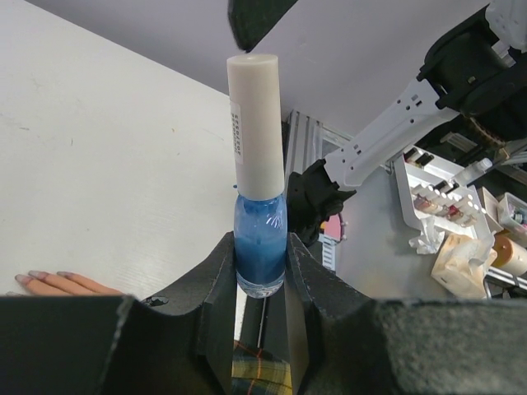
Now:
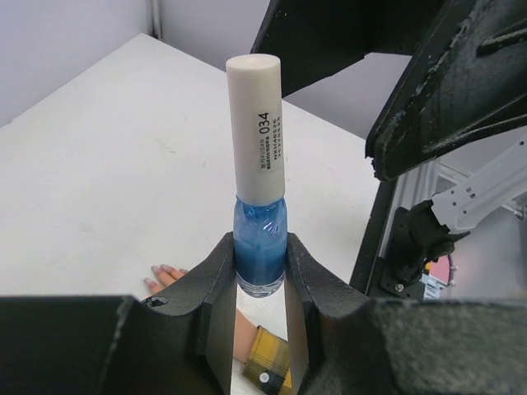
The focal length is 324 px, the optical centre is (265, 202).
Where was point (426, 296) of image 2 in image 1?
[324, 254]
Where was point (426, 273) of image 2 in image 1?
[322, 232]
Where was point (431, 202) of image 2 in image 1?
[324, 160]
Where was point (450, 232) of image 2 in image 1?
[340, 189]
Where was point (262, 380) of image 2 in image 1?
hidden
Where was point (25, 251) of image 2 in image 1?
out of view
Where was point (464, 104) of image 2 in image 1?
moved
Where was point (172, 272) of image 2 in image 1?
[46, 278]
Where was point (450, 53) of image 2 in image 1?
moved
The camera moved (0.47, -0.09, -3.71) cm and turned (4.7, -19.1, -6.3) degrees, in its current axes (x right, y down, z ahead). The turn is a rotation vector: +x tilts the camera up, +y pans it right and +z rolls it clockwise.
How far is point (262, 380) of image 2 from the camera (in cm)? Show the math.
Match in image 1: hidden, so can't triangulate
Depth ≈ 42.9 cm
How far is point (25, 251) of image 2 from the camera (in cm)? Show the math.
Match in image 1: out of view, so can't triangulate
Depth ≈ 48.6 cm
